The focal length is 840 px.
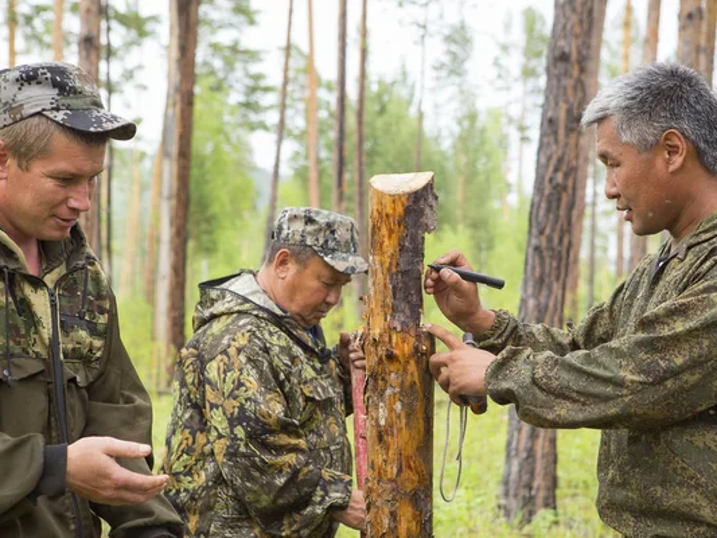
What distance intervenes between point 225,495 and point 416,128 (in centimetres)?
2844

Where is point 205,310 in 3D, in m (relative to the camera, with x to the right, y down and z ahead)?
(-0.68, 0.18, 3.73)

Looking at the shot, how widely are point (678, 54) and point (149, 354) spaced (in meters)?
9.46

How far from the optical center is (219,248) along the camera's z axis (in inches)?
972

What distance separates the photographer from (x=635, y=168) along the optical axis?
2798mm

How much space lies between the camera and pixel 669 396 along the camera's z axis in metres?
2.50

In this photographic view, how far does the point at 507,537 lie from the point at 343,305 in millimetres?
11870

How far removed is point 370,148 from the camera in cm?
2795

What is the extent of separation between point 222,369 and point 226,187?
71.7 feet

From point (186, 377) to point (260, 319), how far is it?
0.39m

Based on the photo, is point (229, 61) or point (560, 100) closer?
point (560, 100)

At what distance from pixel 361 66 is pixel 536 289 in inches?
544

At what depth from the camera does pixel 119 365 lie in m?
2.63

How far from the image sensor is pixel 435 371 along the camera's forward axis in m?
2.99

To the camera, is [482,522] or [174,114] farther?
[174,114]

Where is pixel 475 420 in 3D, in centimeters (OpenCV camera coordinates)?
(155, 200, 1103)

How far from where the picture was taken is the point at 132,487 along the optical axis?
2119 mm

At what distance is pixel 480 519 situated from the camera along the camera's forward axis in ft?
21.3

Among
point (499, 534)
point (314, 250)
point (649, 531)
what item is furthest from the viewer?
point (499, 534)

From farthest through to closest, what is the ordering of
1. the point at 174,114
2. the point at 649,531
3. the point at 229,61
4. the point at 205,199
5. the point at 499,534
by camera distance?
the point at 229,61, the point at 205,199, the point at 174,114, the point at 499,534, the point at 649,531

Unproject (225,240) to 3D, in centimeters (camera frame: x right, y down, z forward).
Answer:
(-397, -86, 2492)

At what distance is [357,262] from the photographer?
375 cm

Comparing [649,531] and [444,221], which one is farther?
[444,221]
